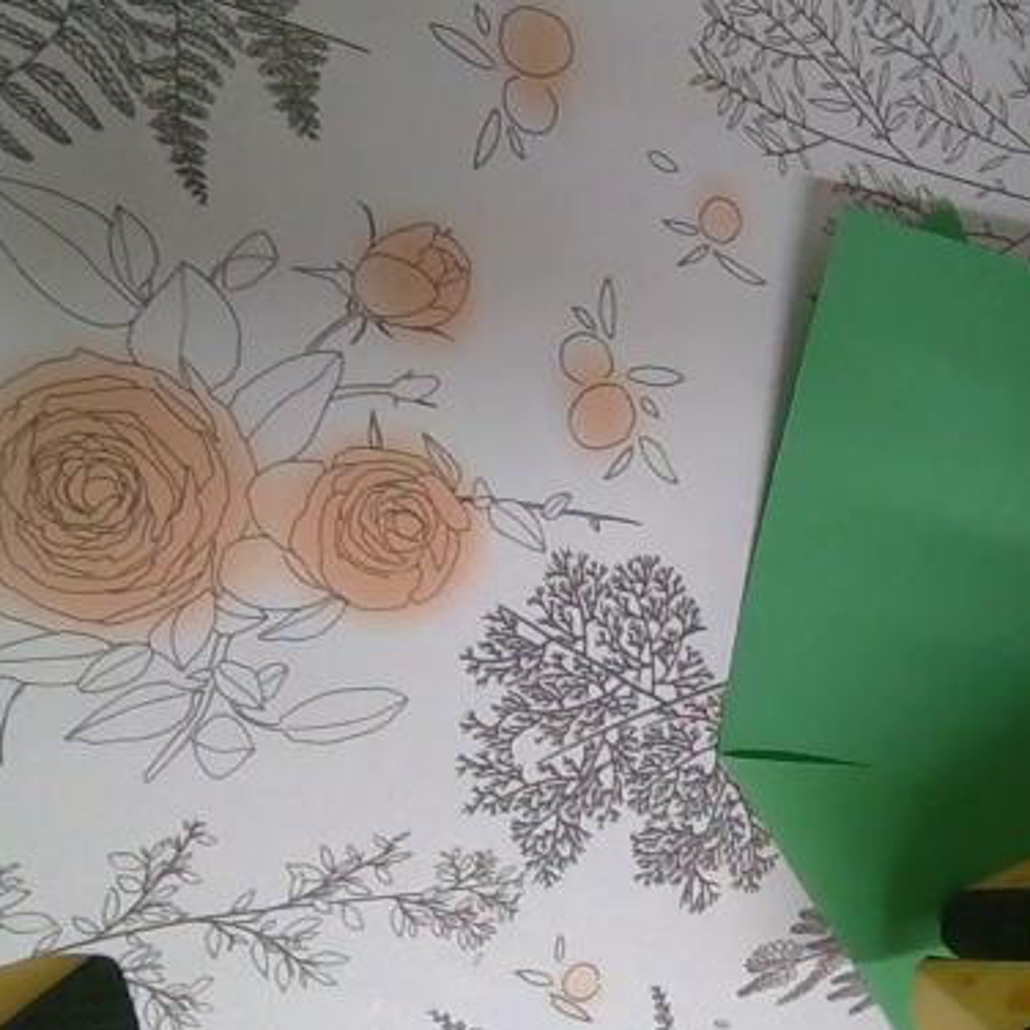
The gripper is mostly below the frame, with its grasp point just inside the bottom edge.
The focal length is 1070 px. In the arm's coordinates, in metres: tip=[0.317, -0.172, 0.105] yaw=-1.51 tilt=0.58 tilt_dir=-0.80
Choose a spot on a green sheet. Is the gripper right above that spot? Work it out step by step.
Green sheet: at (1003, 417)
Going straight down, the gripper lands at: (367, 780)
Offset right in the picture ≈ 0.131 m
Offset up in the picture ≈ 0.060 m
Picture right, in the arm's axes = (cos(yaw), sin(yaw)) = (cos(-1.51), sin(-1.51)) = (0.061, -0.998)
Picture up, in the arm's axes = (-sin(yaw), cos(yaw)) = (0.998, 0.061)
Move = offset right × picture right + offset up × picture up = 0.131 × (0.061, -0.998) + 0.060 × (0.998, 0.061) = (0.068, -0.127) m
New position = tip + move = (0.317, -0.172) + (0.068, -0.127) = (0.385, -0.299) m
Length of the move = √(0.068² + (-0.127)²) = 0.144 m
Lined up (within 0.02 m)? 0.144 ≥ 0.02, so no
